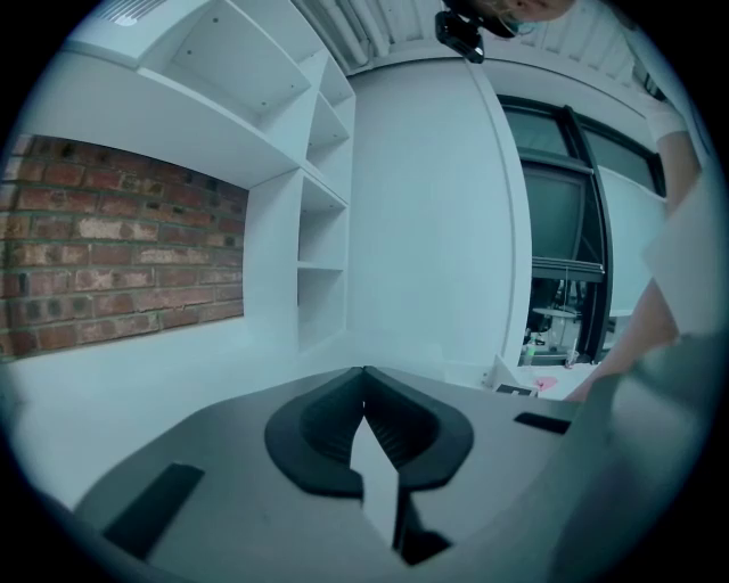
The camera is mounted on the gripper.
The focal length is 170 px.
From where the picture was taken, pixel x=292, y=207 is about 39.1 centimetres away.
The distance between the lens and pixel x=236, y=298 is 52.7 centimetres.
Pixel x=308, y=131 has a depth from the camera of 36.8 centimetres.
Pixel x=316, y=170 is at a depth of 43.0 centimetres.
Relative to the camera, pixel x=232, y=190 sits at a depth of 46.0 centimetres.
